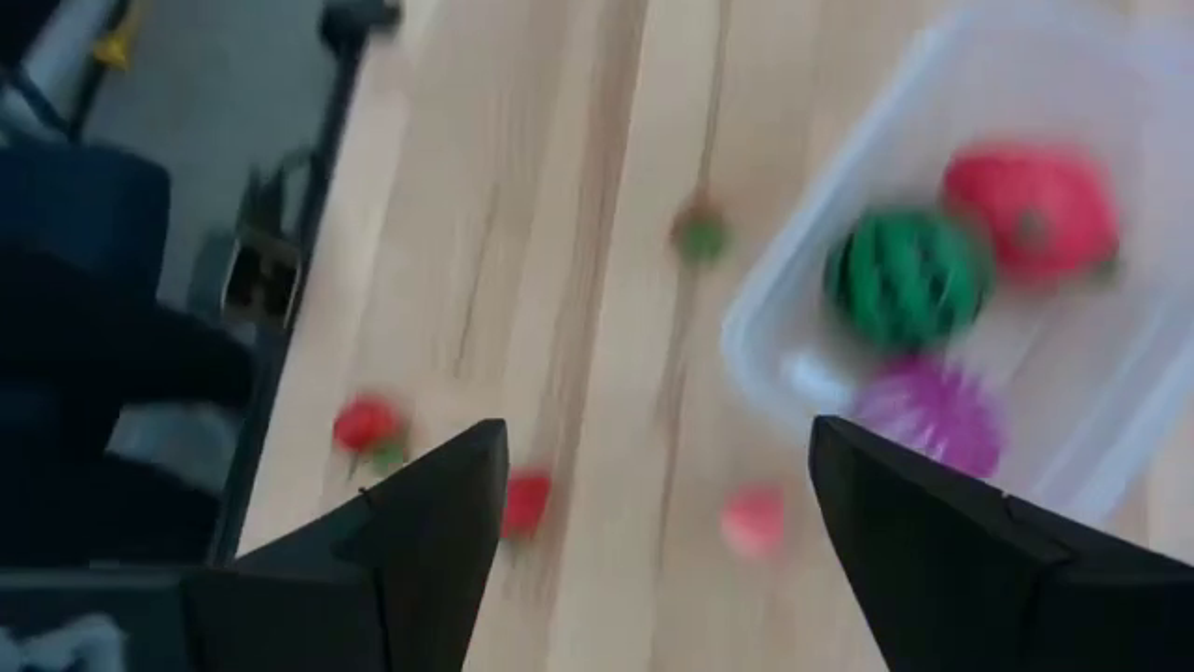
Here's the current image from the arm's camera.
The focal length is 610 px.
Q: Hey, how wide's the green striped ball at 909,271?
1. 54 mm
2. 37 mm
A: 1
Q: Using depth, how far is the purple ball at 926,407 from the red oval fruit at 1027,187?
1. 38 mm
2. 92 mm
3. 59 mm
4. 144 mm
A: 2
